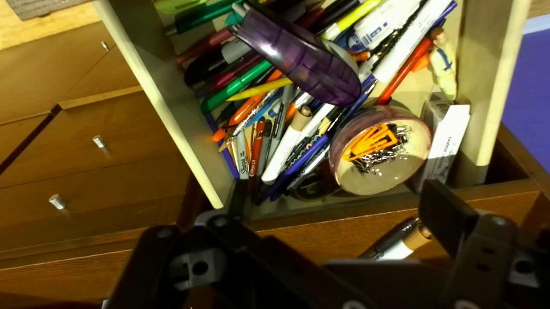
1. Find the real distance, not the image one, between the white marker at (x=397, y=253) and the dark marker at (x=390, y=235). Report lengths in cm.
1.9 cm
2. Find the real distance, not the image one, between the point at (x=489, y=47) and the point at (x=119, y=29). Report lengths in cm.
31.0 cm
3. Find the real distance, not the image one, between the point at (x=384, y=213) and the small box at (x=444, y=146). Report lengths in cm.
10.8 cm
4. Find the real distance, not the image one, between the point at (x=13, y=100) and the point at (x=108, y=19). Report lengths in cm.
78.2 cm
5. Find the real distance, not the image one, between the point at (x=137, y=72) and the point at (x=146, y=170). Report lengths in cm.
18.2 cm
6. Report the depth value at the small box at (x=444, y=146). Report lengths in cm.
33.3 cm
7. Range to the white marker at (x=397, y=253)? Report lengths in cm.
30.9 cm
